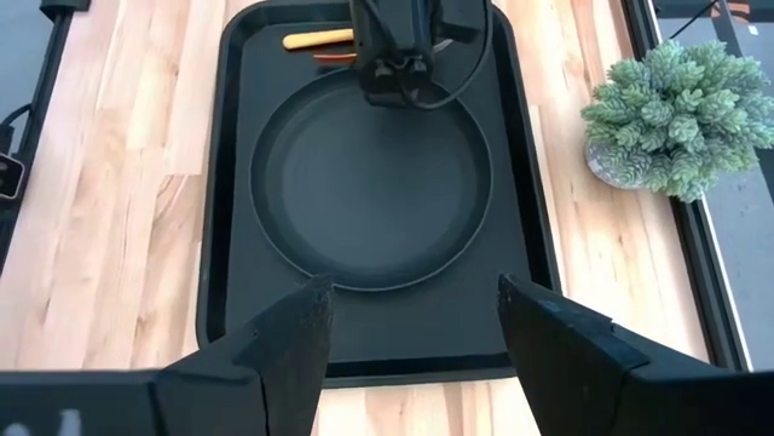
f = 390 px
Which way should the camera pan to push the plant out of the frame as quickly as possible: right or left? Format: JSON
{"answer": "left"}
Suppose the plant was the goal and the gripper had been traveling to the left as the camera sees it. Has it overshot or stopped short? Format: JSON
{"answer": "overshot"}
